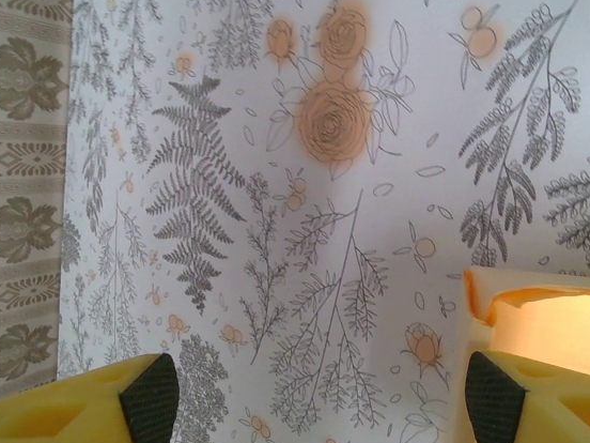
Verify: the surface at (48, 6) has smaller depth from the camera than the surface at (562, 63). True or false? False
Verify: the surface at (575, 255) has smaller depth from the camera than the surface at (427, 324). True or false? True
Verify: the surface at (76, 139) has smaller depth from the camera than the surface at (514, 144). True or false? False
